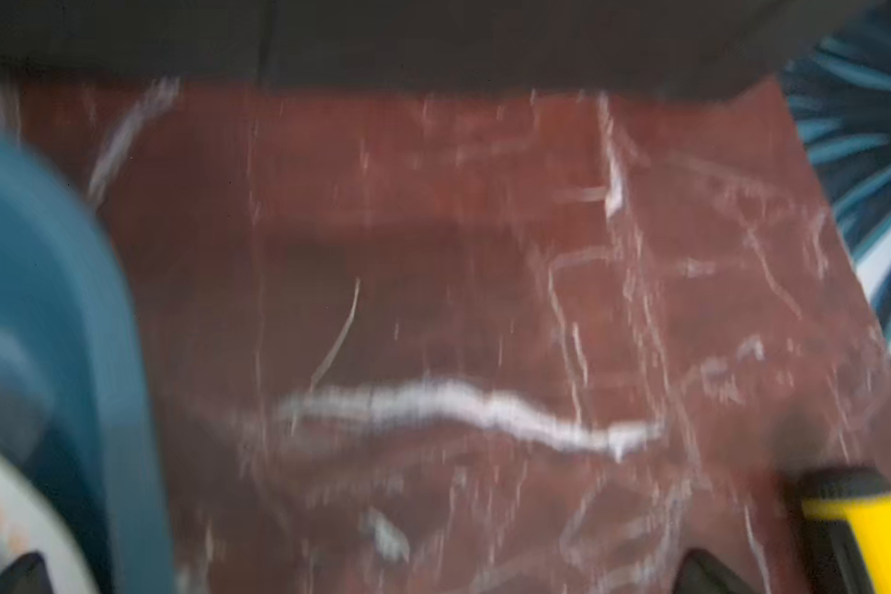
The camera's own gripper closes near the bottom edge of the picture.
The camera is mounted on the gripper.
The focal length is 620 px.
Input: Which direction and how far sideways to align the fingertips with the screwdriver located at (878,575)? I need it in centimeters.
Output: 15.5 cm right
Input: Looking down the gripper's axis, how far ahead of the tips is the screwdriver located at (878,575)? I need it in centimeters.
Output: Approximately 6.2 cm
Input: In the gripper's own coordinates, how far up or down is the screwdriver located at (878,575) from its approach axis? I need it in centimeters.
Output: 8.2 cm down
